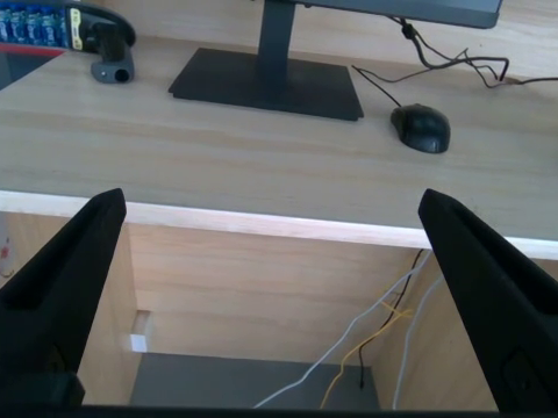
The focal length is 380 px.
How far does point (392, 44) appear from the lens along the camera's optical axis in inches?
26.11

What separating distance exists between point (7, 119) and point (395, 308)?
0.92 m

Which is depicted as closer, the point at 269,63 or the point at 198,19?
the point at 269,63

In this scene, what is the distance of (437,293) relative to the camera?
0.85 m

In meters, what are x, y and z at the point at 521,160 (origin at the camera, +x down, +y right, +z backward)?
(-0.048, 0.243, -0.398)

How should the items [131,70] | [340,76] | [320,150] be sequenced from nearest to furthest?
[320,150] < [131,70] < [340,76]

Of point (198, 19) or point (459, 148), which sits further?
point (198, 19)

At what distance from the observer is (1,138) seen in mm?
296

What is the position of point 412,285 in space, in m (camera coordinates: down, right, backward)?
(0.184, 0.319, -0.928)

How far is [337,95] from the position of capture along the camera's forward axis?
1.525 ft

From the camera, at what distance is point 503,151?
40.9 centimetres

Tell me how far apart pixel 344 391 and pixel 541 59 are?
917mm

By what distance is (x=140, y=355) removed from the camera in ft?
3.48

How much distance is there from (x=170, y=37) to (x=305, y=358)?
3.118 ft

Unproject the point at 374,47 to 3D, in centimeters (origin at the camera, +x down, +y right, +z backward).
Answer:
(-27.6, 16.2, -65.7)

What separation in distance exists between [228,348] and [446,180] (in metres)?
0.94

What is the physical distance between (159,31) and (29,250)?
401 millimetres

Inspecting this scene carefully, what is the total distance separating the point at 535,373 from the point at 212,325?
1.04 meters

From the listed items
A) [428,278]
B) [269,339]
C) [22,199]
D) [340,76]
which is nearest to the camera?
[22,199]

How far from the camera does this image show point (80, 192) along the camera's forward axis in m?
0.26

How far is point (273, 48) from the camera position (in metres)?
0.48

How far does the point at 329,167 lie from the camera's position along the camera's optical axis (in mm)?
327

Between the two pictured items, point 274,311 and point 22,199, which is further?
point 274,311
